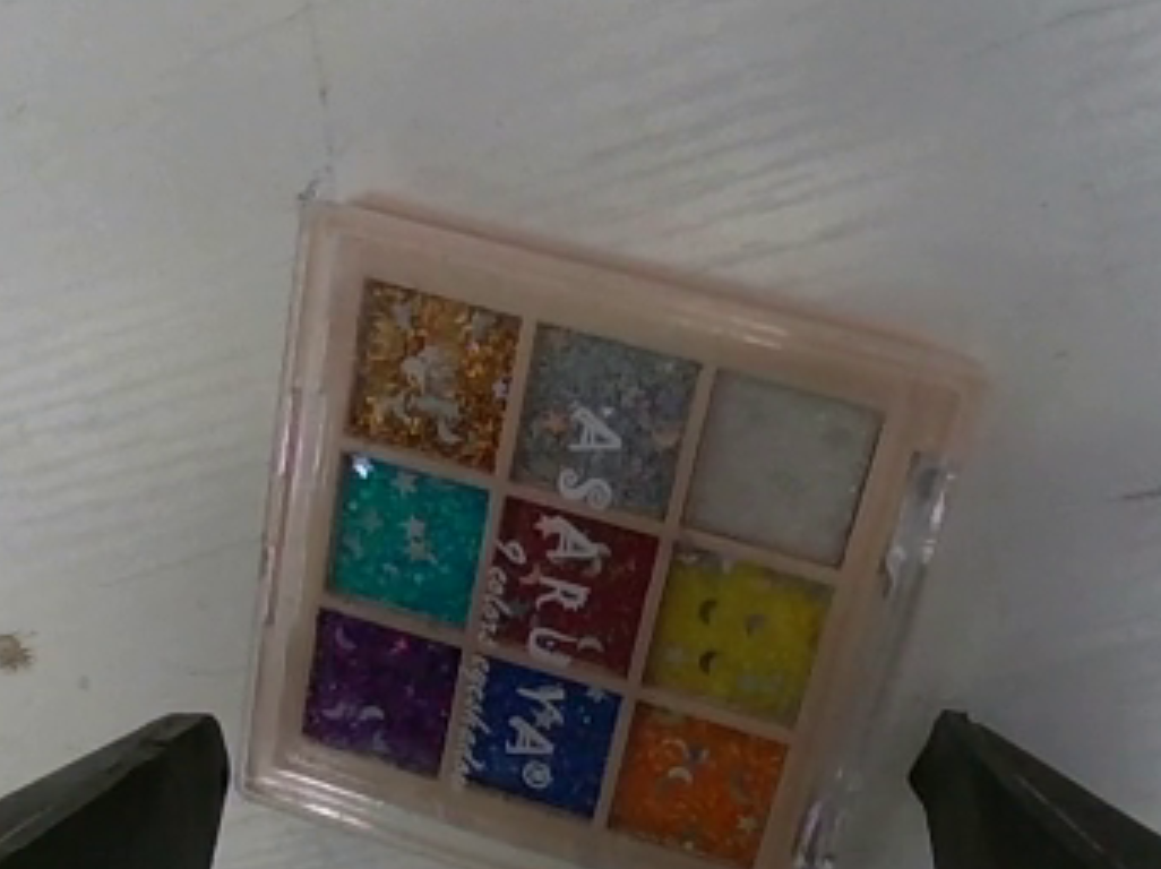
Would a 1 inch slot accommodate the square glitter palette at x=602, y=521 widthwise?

no

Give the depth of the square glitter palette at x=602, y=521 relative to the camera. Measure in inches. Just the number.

5.6

